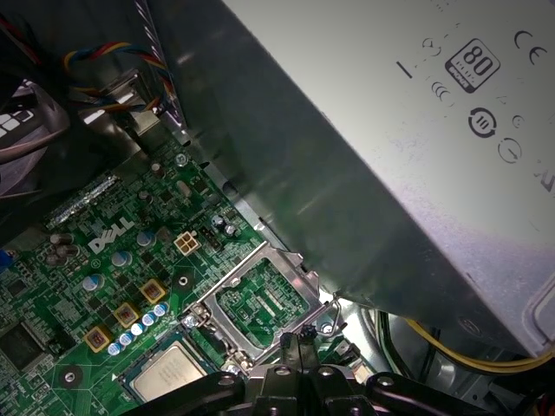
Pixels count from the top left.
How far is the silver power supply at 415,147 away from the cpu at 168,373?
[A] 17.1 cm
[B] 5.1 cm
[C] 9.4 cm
[A]
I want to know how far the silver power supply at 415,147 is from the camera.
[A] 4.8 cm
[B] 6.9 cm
[B]
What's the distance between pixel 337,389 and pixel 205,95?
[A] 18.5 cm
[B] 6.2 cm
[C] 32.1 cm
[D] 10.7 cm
[D]
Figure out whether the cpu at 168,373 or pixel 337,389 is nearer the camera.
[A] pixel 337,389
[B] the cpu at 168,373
[A]
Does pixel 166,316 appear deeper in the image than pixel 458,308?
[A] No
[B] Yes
[B]
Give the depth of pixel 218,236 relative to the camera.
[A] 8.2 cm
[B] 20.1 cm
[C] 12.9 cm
[B]
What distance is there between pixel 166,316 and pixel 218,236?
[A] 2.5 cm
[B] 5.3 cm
[B]
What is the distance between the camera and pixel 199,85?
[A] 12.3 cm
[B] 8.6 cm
[A]
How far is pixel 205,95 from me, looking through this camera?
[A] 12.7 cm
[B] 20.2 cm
[A]
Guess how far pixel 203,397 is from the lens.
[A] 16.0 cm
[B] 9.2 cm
[B]
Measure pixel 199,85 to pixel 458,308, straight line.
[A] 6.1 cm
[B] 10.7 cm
[B]
